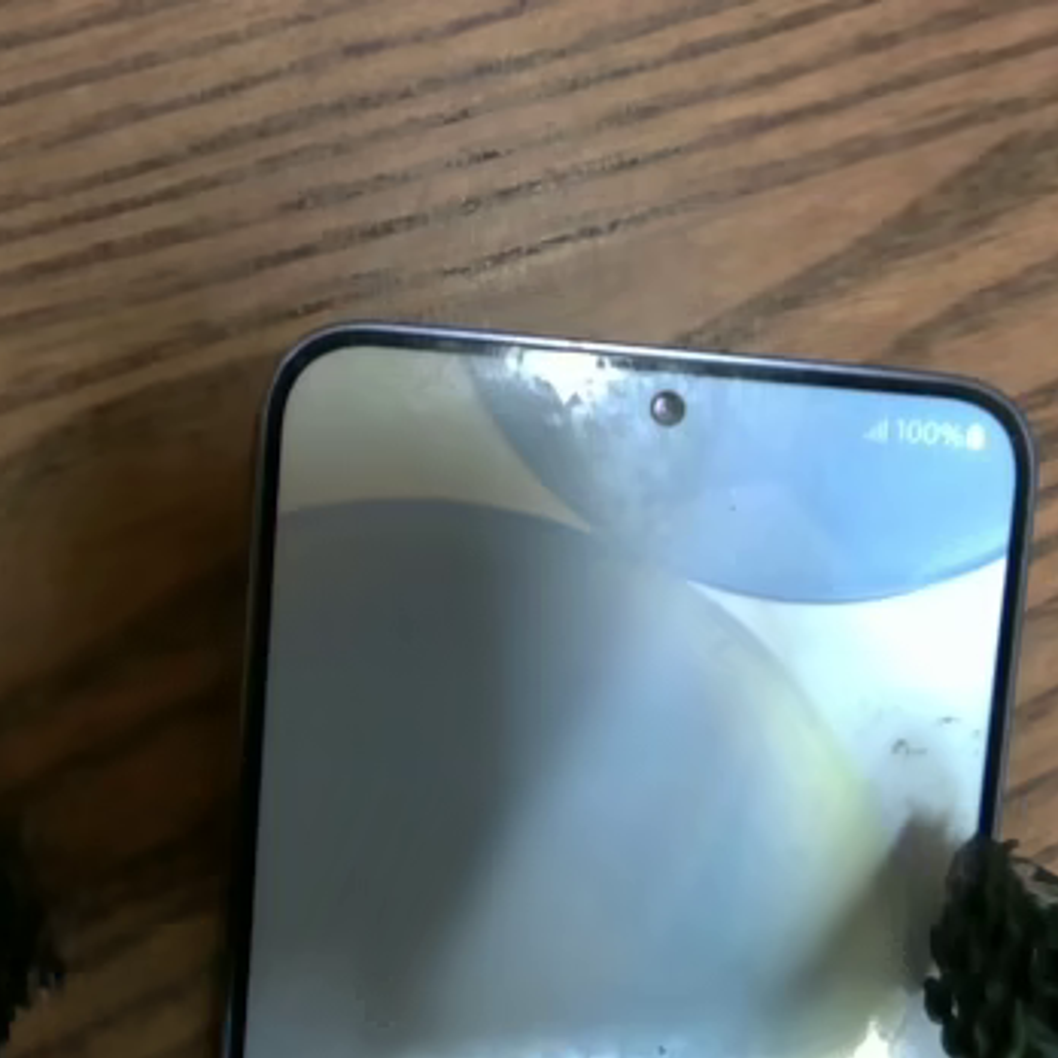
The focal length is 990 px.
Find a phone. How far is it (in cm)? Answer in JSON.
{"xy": [636, 609], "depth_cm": 9.2}
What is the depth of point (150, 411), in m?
0.10
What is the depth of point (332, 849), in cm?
9.3
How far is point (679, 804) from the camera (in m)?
0.09
